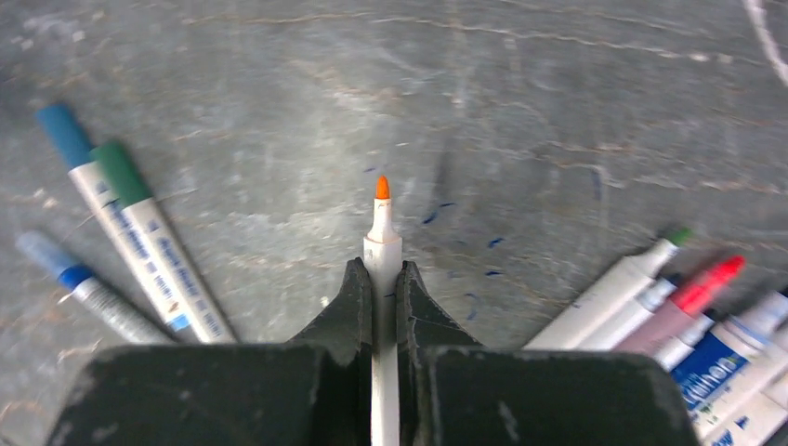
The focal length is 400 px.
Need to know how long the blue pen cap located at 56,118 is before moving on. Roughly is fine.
0.03 m
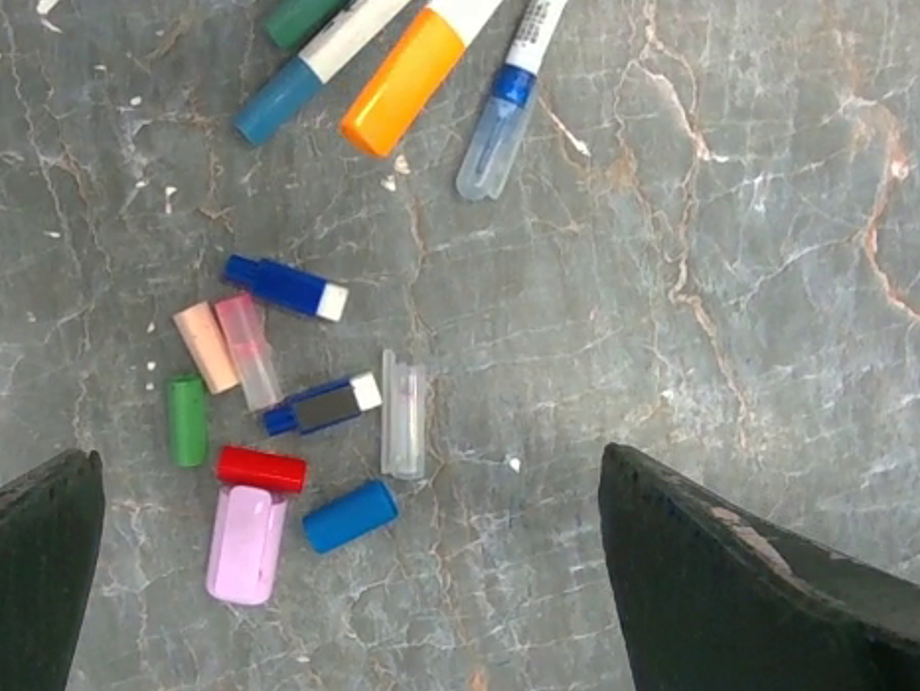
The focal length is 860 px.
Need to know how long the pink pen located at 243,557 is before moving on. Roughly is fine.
0.04 m
